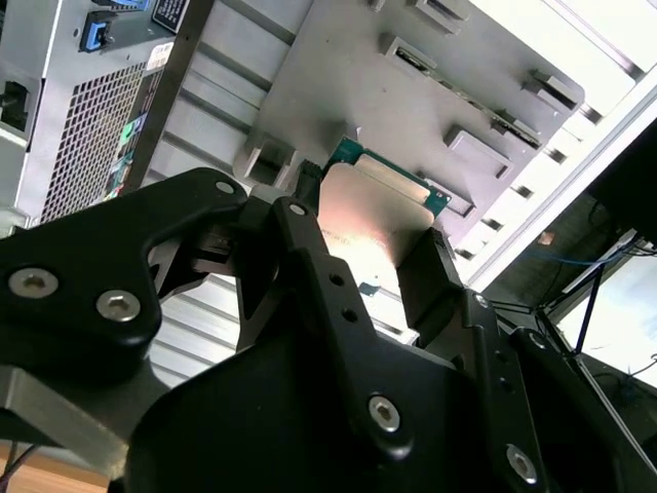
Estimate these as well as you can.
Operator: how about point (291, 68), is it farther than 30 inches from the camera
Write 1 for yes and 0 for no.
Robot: 0
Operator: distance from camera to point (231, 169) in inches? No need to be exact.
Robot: 14 inches
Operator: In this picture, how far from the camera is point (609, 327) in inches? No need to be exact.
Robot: 54 inches
